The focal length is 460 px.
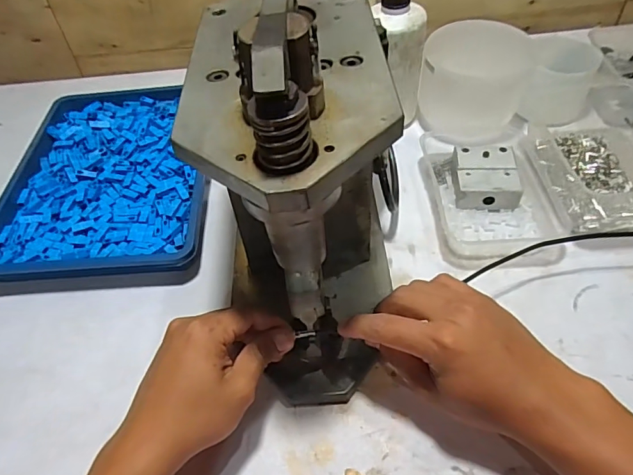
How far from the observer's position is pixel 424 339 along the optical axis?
0.30m

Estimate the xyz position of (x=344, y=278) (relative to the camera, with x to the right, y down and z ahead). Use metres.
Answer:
(0.027, 0.040, 0.442)

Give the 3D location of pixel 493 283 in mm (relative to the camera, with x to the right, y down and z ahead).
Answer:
(170, 44, 450)

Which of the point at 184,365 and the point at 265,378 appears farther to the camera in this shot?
the point at 265,378

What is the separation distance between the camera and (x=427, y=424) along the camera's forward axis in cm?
36.4

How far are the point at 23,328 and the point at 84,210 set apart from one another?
0.15 m

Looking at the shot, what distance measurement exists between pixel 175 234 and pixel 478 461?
1.145ft

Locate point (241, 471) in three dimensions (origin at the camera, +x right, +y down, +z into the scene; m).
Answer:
(-0.058, 0.179, 0.348)

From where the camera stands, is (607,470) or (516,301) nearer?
(607,470)

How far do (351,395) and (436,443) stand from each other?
2.87 inches

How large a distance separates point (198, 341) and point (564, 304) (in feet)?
1.07

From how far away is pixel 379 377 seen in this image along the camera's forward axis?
15.43 inches

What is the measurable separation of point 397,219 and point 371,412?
0.22 metres

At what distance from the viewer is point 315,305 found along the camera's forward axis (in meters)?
0.32

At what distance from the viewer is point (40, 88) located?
74.8cm

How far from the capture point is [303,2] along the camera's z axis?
0.37 metres

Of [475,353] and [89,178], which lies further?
[89,178]

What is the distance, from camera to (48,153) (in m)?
0.57

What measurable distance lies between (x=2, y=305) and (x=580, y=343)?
553mm

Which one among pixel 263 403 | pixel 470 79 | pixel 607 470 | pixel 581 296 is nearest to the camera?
pixel 607 470

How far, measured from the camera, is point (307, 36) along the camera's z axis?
23.9 cm

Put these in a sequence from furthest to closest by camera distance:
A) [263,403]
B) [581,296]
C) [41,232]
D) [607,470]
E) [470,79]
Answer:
1. [470,79]
2. [41,232]
3. [581,296]
4. [263,403]
5. [607,470]

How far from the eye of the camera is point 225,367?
1.037ft
